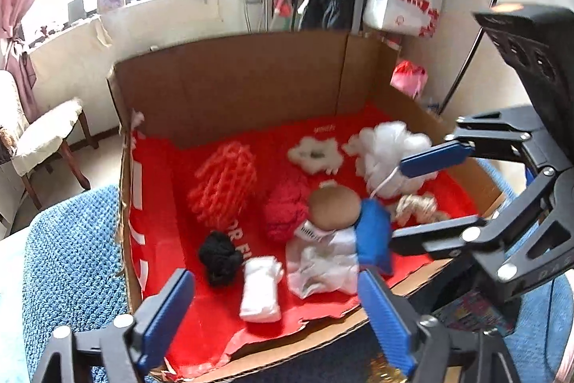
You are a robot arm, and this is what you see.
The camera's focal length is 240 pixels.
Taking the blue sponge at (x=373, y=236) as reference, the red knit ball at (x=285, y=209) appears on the left side in the photo.
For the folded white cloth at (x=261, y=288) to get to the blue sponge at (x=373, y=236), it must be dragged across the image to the right.
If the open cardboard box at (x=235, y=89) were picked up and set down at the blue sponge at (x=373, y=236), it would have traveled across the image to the right.
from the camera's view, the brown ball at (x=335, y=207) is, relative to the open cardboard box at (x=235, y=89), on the right.
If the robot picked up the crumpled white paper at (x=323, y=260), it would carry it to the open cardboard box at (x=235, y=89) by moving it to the left in the frame.
